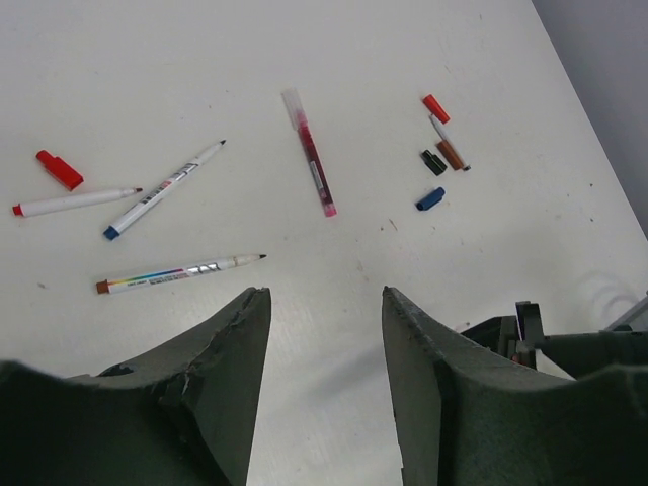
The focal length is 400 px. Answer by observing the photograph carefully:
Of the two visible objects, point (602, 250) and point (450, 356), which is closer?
point (450, 356)

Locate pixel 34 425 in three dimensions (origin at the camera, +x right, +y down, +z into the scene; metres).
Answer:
(-0.027, 0.017, 0.037)

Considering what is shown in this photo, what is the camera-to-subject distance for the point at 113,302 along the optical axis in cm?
30.1

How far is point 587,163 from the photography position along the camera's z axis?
638mm

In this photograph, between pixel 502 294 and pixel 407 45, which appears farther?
pixel 407 45

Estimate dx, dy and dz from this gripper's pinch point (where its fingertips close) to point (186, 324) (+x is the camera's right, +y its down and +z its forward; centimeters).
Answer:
(-11.1, 4.4, 17.0)

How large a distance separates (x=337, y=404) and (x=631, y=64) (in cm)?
71.9

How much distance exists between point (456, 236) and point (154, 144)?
1.111 feet

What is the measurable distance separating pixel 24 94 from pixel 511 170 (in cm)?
55.2

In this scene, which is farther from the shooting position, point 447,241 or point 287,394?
point 447,241

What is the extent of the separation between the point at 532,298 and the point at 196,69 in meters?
0.468

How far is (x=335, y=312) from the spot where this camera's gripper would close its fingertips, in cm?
23.3

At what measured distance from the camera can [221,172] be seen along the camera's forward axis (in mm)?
365

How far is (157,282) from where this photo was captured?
31.5 cm

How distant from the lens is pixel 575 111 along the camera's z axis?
0.663 meters

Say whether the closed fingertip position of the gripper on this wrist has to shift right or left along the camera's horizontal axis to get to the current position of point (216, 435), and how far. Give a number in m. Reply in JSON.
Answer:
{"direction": "left", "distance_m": 0.022}

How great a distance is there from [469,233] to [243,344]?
42.7 centimetres

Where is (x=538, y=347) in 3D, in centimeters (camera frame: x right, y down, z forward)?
(13.0, 6.1, 23.9)

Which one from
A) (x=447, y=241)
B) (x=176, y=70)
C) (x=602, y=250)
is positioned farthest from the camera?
(x=602, y=250)

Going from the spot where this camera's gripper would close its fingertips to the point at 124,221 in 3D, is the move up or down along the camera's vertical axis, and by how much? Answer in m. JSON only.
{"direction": "up", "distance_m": 0.038}

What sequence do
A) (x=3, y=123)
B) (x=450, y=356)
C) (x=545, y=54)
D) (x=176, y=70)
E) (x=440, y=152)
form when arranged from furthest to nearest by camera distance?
(x=545, y=54) → (x=440, y=152) → (x=176, y=70) → (x=3, y=123) → (x=450, y=356)

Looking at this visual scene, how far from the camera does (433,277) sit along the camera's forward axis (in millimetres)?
440

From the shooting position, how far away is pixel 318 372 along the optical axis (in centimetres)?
35.6

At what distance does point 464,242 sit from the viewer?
1.555ft

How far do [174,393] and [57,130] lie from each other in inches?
13.38

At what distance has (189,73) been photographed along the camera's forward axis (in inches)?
14.90

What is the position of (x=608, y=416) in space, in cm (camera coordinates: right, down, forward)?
(2.5, 1.5, 3.4)
